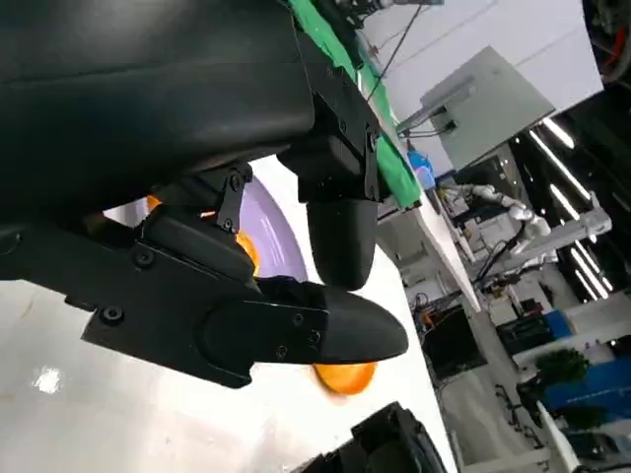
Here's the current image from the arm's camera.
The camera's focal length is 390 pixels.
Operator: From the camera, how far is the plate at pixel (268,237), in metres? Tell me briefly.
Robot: 0.41 m from the camera.
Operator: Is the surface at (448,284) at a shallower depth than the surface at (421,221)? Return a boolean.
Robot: False
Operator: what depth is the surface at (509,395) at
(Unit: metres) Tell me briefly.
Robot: Depth: 3.93 m.
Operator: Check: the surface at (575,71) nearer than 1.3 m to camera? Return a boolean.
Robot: False
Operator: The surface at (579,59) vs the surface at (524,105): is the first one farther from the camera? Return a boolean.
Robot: True
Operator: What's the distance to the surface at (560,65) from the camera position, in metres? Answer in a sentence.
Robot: It's roughly 2.15 m from the lens.
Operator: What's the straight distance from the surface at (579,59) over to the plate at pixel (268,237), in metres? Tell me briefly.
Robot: roughly 2.48 m
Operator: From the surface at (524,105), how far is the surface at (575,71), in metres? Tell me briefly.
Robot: About 1.24 m, straight-line.
